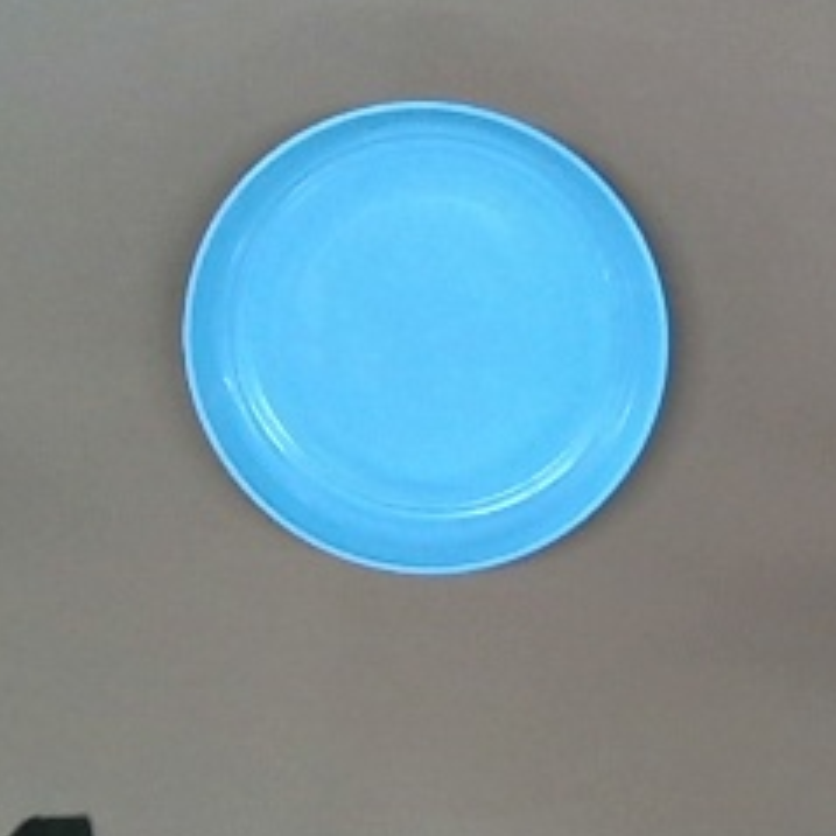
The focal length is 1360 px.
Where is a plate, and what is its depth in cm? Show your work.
Pixel: (428, 299)
Endpoints: (183, 337), (666, 337)
Size in the image = 666 - 183 = 483 px
Real size ≈ 19.9 cm
Depth = focal length · real size / size in the image = 1360 · 19.9 / 483 = 56.0 cm
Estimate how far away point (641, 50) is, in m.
0.554
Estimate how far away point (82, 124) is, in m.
0.558
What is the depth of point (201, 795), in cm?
62.1
